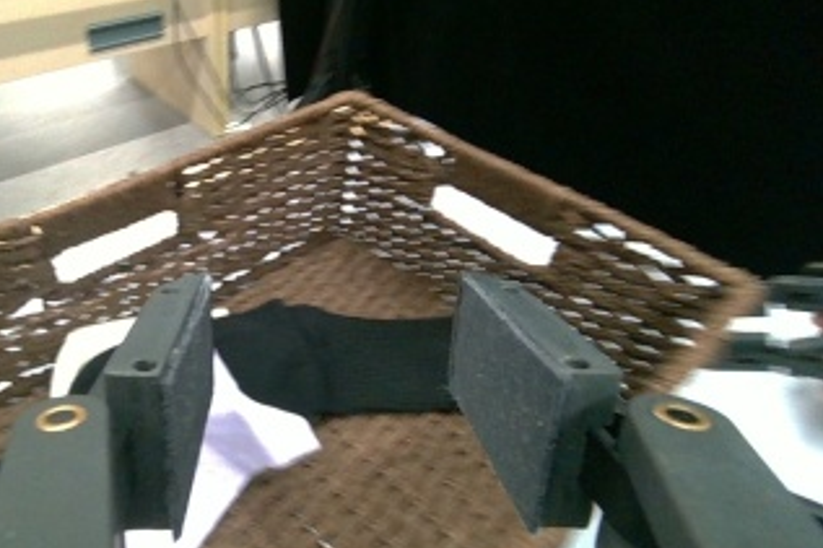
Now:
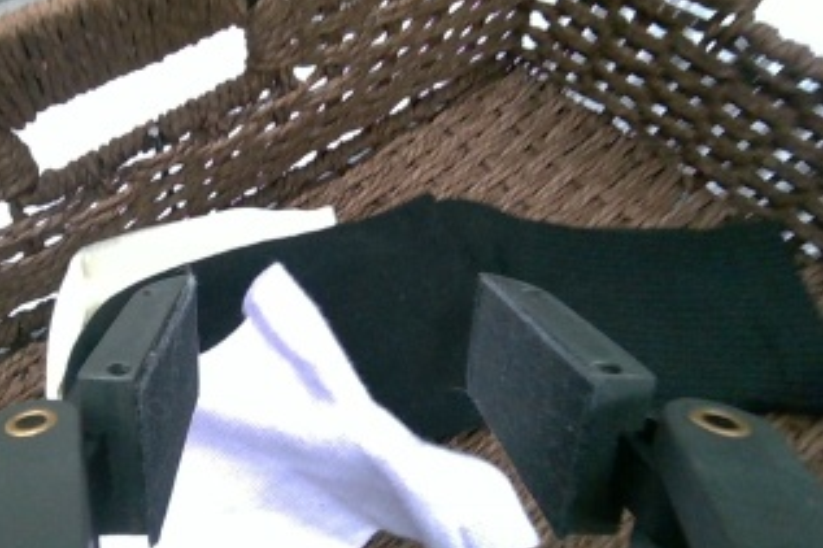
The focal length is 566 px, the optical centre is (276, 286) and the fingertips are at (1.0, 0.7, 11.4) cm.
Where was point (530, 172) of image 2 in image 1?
[348, 292]
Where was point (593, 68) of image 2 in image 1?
[380, 234]
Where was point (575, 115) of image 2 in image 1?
[376, 260]
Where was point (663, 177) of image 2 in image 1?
[425, 293]
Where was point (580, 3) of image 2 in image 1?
[368, 200]
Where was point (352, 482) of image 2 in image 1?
[231, 442]
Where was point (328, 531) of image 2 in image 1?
[220, 480]
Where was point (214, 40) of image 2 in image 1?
[157, 217]
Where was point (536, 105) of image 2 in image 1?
[354, 255]
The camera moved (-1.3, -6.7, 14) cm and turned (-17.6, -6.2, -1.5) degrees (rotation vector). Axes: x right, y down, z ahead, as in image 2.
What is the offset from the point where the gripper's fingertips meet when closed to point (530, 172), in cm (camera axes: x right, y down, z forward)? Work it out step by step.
Match in image 1: (348, 292)
Lens distortion: small
With the camera's turn undone = (348, 292) rotated by (17.6, 6.2, 1.5) degrees = (419, 114)
Parallax in x = 419 - 530 = -111 px
Pixels from centre = 419 - 276 = 143 px
Depth = (focal length * move right - pixels from centre * move ahead) / parallax = (566 * (-1.3) - 143 * 14) / (-111) = (-735.8 - 2002) / (-111) = -2737.8 / (-111) = 24.7 cm
Right of the camera = (x - centre x) * depth / focal length = (530 - 276) * 24.7 / 566 = 11.1 cm
Down from the camera = (y - centre y) * depth / focal length = (172 - 286) * 24.7 / 566 = -5.0 cm
Offset = (right, down, depth) - fingertips = (11.1, -5.0, 24.7) - (1.0, 0.7, 11.4) = (10.1, -5.7, 13.3) cm
Between the fingers? no
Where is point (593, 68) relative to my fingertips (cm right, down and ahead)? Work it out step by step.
Match in image 1: (380, 234)
Lens distortion: small
With the camera's turn undone = (380, 234) rotated by (17.6, 6.2, 1.5) degrees = (461, 47)
Parallax in x = 461 - 593 = -132 px
Pixels from centre = 461 - 276 = 185 px
Depth = (focal length * move right - pixels from centre * move ahead) / parallax = (566 * (-1.3) - 185 * 14) / (-132) = (-735.8 - 2590) / (-132) = -3325.8 / (-132) = 25.2 cm
Right of the camera: about 14.3 cm
Down from the camera: about -9.8 cm
Offset = (right, down, depth) - fingertips = (14.3, -9.8, 25.2) - (1.0, 0.7, 11.4) = (13.3, -10.5, 13.8) cm
Between the fingers? no
